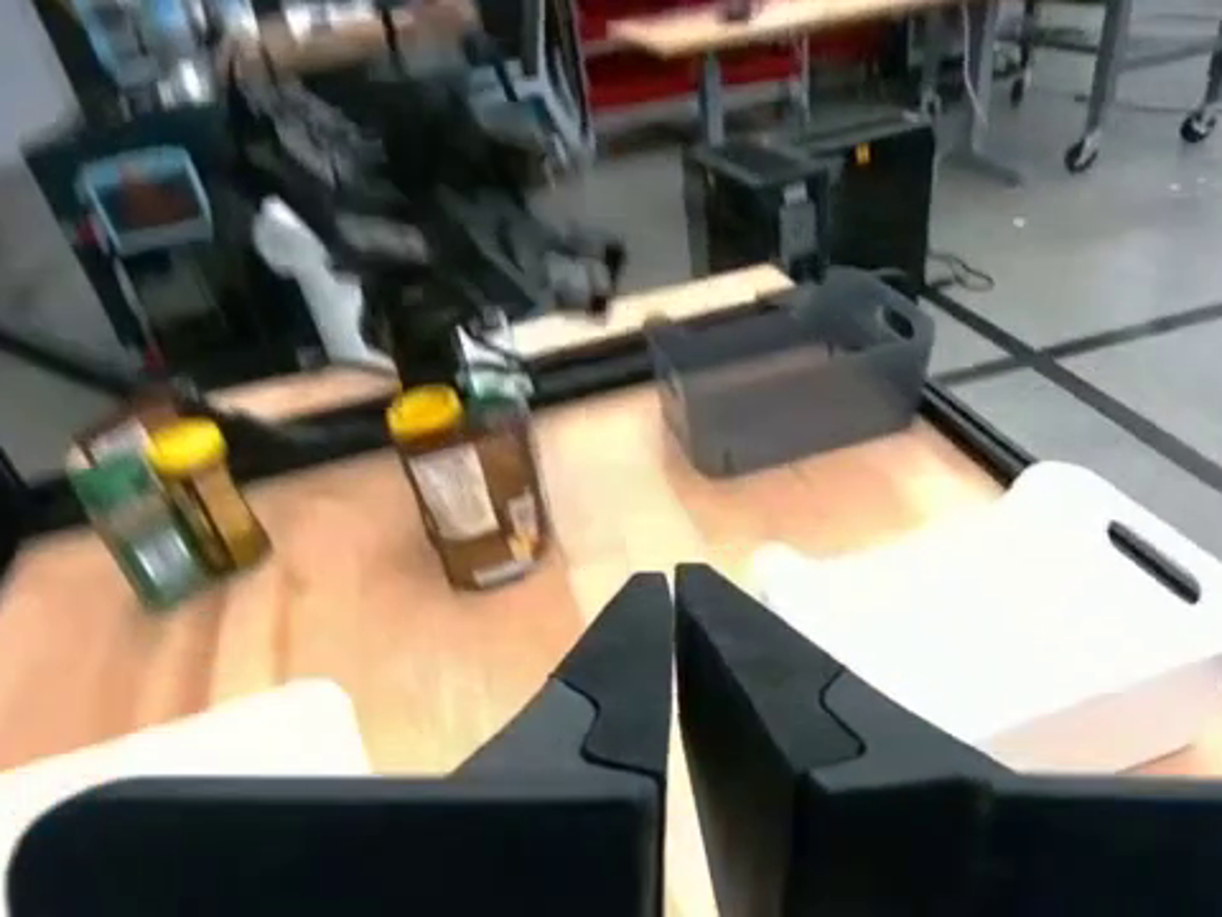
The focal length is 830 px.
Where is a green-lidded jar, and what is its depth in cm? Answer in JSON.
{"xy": [118, 492], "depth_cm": 52.8}
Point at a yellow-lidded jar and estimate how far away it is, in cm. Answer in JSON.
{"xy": [187, 449], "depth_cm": 55.0}
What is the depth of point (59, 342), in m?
0.603
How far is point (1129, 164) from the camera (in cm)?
345.0
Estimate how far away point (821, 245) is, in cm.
244.8
